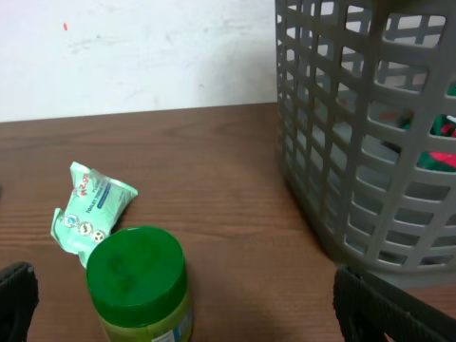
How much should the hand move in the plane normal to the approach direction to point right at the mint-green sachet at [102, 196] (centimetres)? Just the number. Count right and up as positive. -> [-8.9, -10.1]
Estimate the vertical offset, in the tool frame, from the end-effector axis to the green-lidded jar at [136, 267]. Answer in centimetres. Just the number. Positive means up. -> -7.4
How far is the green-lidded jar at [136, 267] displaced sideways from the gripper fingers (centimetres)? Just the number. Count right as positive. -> -3.0
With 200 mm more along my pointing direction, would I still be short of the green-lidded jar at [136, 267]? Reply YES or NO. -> NO
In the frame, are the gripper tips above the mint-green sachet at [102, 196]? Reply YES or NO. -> NO
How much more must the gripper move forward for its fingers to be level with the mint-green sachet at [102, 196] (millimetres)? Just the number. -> 221
